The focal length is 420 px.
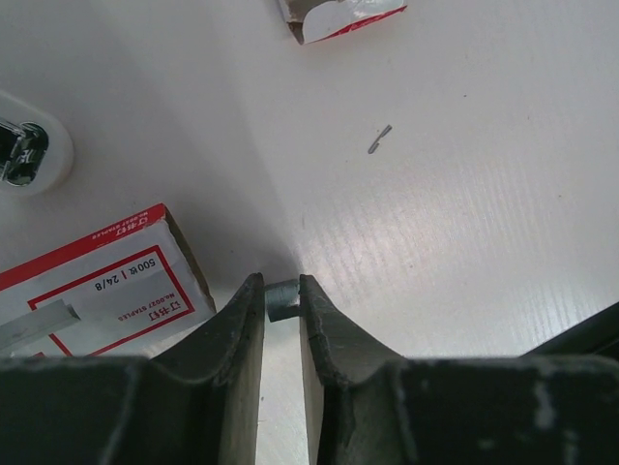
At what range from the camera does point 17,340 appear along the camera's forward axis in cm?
12.1

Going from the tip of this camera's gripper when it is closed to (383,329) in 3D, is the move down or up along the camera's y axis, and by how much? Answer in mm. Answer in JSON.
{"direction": "down", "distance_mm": 20}

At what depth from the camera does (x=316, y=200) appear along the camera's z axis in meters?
0.150

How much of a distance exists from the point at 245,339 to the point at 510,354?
14.4 cm

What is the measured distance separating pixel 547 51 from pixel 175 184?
143 mm

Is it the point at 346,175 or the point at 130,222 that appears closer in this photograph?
the point at 130,222

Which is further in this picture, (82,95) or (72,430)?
(82,95)

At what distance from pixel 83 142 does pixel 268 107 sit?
0.060 meters

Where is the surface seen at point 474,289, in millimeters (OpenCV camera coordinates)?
(67, 23, 174)

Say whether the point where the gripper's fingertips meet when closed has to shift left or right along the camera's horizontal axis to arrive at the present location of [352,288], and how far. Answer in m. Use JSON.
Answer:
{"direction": "right", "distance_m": 0.027}

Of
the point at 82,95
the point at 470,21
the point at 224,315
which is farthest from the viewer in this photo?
the point at 470,21

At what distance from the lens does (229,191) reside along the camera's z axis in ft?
0.467

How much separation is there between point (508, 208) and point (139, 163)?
0.139 m

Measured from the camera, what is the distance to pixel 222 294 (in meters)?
0.150

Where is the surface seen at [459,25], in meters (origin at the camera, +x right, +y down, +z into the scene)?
(0.052, -0.072, 0.148)

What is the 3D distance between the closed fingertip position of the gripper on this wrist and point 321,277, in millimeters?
17

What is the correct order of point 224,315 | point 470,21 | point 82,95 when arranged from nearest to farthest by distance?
point 224,315 < point 82,95 < point 470,21

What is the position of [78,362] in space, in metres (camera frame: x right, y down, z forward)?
(-0.019, 0.011, 0.034)

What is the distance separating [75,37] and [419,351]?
16.7 cm

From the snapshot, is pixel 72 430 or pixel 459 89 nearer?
pixel 72 430

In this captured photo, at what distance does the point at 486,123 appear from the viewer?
15.9cm

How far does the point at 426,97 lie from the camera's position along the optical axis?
0.151 meters

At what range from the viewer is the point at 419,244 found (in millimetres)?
164

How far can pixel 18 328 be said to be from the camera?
12.1 cm

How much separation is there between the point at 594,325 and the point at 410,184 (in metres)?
0.121

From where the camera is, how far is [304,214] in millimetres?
150

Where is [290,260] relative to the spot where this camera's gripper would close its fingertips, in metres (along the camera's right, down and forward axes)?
(0.003, -0.008, 0.004)
